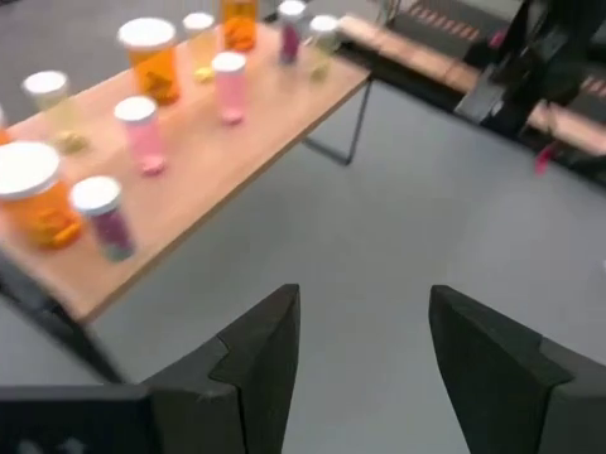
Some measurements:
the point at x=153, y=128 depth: 12.7 inches
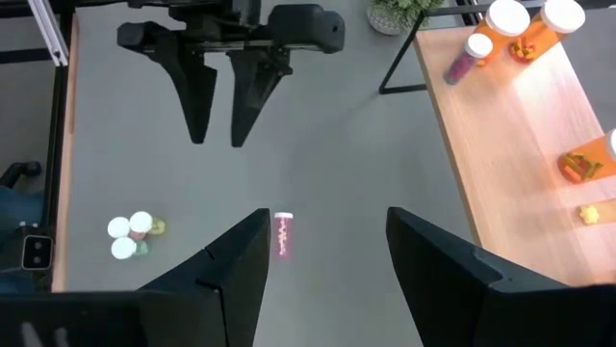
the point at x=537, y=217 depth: 13.3 inches
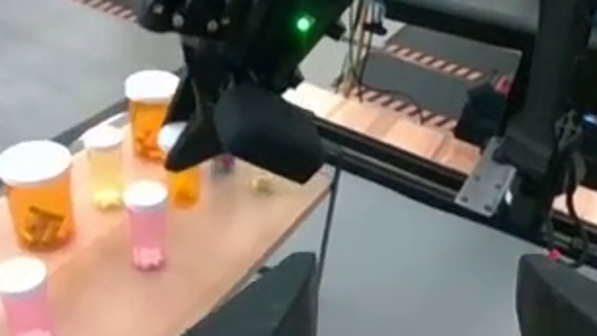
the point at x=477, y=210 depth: 30.1 inches
